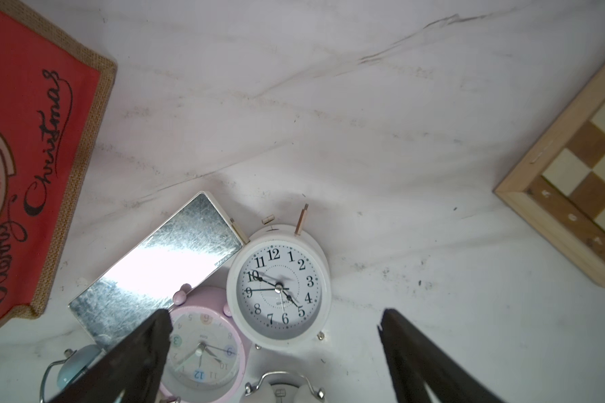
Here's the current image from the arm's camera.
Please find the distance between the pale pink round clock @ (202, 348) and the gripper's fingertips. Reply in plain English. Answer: Straight-line range from the fingertips to the pale pink round clock @ (202, 348): 14.6 cm.
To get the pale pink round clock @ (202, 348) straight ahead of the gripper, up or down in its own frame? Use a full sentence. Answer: For pointing at the pale pink round clock @ (202, 348), the required vertical shift in the gripper's own frame is down.
